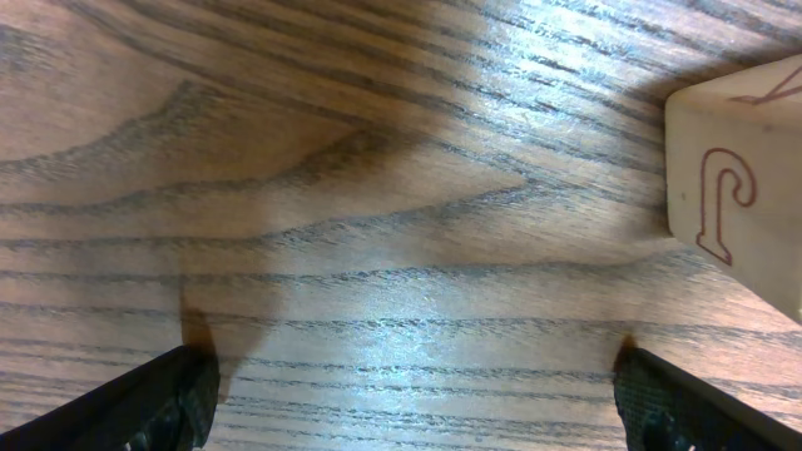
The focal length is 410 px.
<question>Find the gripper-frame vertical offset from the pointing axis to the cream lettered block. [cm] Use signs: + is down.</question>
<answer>-6.1</answer>
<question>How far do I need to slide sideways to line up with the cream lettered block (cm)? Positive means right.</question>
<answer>4.7</answer>
